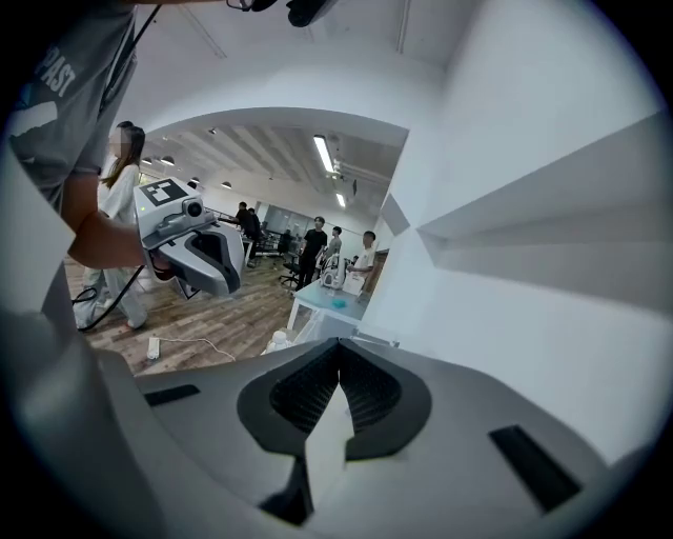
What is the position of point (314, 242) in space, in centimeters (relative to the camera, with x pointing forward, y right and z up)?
(322.7, -46.7, 45.1)

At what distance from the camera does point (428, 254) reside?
2.353 ft

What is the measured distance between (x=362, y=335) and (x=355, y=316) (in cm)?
91.1

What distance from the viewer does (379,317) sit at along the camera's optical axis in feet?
2.502

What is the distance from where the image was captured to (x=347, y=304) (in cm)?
159.6

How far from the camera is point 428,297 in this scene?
68.9 centimetres

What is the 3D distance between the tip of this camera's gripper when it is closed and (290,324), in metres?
1.457

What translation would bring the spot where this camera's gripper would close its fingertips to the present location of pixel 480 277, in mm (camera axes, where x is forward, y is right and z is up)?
(289, 453, 12)

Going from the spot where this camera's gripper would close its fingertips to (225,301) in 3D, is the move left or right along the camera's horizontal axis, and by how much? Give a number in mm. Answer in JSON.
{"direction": "left", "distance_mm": 1656}

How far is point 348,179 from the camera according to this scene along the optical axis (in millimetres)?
3411

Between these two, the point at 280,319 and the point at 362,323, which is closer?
the point at 362,323

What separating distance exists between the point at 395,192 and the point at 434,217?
28.8 cm

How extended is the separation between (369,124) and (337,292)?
1683 mm

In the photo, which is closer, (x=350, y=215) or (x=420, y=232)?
(x=420, y=232)

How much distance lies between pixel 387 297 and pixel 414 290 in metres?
0.142

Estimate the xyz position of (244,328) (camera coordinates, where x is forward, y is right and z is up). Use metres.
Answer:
(1.683, -1.131, -0.786)

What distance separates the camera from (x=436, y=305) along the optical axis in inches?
23.36

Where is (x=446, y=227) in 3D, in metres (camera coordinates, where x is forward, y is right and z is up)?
(0.546, 0.431, 0.144)

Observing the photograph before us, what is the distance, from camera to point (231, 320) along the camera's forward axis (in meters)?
1.711

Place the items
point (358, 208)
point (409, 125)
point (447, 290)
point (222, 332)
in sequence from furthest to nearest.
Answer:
point (358, 208), point (222, 332), point (409, 125), point (447, 290)

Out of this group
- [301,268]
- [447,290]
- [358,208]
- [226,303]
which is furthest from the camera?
[358,208]

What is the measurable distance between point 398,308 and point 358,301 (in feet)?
3.601

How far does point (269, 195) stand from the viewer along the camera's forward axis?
5.076 metres

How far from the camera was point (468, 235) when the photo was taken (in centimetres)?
50.7

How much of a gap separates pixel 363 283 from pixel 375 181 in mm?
2198

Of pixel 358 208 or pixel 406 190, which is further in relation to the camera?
pixel 358 208

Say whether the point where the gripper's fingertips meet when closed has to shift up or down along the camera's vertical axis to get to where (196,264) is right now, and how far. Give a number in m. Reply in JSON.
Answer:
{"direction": "up", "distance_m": 0.053}
